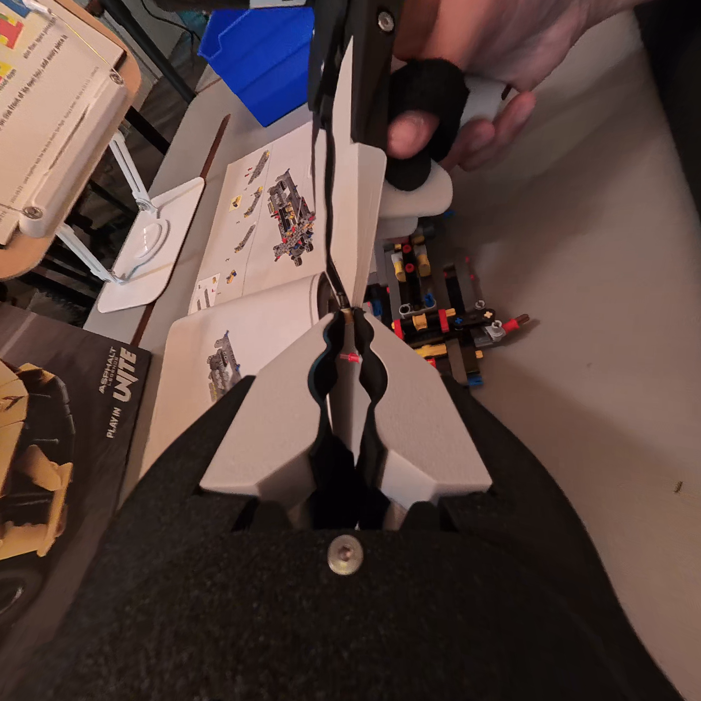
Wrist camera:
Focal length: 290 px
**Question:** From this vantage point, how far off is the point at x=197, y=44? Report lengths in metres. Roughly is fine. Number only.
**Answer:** 3.44

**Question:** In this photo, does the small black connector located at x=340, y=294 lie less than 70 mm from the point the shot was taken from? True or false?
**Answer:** False.

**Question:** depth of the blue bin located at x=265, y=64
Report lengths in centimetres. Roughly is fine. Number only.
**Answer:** 36

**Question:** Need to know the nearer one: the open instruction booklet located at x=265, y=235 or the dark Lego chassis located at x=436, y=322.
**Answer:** dark Lego chassis

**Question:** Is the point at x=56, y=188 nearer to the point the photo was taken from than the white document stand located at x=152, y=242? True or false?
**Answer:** True.

